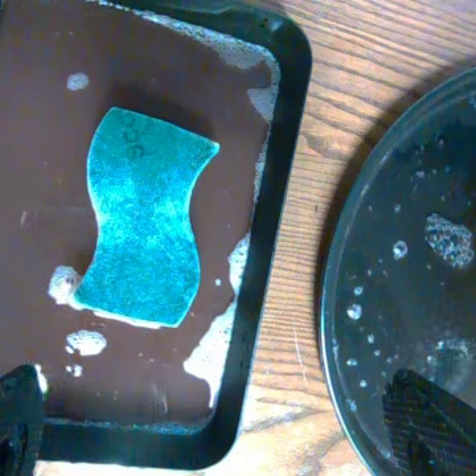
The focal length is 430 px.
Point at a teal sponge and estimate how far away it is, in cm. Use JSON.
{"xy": [142, 216], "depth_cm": 24.8}
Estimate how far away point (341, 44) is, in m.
0.299
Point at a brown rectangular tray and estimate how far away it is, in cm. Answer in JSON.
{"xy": [15, 265], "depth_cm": 25.6}
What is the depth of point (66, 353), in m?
0.266
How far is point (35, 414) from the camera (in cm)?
9.4
